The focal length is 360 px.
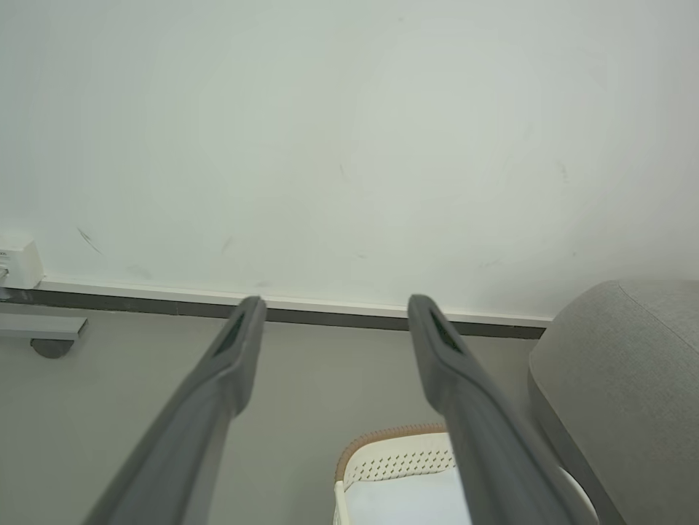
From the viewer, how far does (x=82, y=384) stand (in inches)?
23.30

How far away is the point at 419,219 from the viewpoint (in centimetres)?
74.8

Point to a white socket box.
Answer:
[8,263]

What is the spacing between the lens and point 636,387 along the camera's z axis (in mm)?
493

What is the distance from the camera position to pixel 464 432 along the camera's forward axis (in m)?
0.071

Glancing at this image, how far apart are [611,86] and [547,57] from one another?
5.69 inches

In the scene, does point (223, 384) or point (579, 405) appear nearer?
point (223, 384)

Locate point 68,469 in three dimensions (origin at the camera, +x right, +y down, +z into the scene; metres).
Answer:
(-0.413, 0.304, 0.472)

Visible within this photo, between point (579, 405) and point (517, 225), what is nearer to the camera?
point (579, 405)

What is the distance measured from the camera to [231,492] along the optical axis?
1.632ft

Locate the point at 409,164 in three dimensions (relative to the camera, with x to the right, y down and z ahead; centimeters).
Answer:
(11.1, -18.4, 68.4)

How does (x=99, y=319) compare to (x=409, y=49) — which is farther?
(x=99, y=319)

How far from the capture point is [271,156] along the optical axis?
64.2cm

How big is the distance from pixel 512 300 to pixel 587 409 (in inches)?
14.55

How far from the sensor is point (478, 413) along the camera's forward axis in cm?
7.0

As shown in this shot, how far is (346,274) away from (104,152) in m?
0.514

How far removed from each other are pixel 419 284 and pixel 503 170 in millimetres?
293

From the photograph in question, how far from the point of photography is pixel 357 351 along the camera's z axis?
806mm
